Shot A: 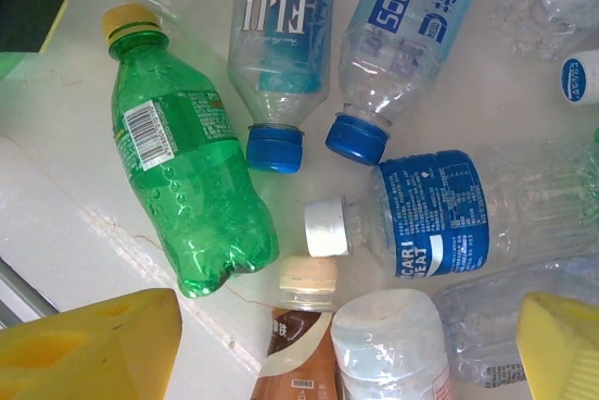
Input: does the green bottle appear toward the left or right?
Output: left
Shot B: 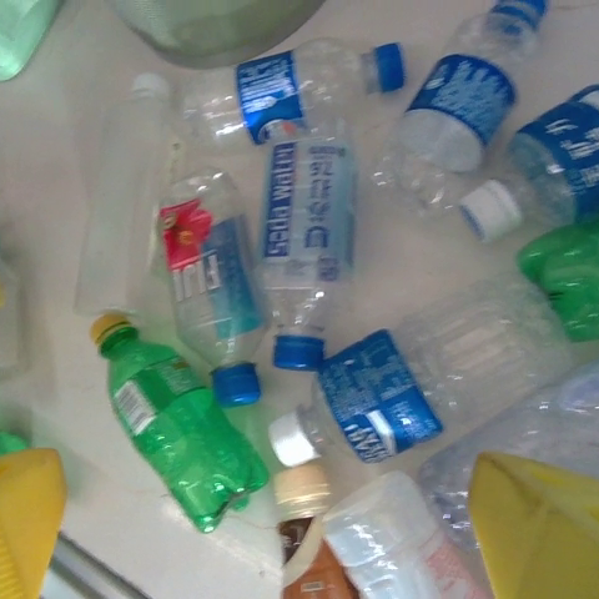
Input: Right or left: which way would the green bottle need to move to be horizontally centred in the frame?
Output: right
